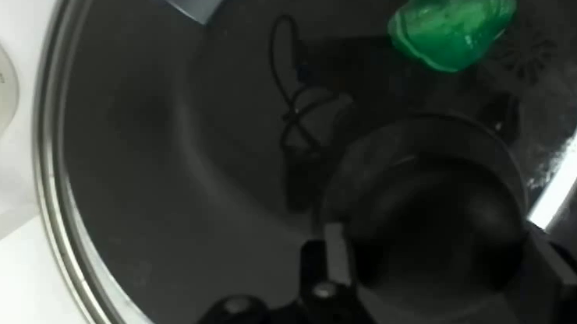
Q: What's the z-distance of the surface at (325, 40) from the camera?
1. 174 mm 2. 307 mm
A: 2. 307 mm
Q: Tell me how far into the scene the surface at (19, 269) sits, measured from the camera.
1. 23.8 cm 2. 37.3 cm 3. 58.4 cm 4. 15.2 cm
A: 2. 37.3 cm
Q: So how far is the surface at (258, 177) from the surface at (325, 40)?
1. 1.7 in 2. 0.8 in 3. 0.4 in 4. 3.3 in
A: 4. 3.3 in
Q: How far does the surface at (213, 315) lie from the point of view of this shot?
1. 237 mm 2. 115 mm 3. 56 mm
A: 2. 115 mm
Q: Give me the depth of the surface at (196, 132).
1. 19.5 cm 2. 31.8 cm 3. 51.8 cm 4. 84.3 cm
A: 2. 31.8 cm
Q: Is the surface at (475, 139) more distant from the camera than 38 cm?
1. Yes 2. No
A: 2. No
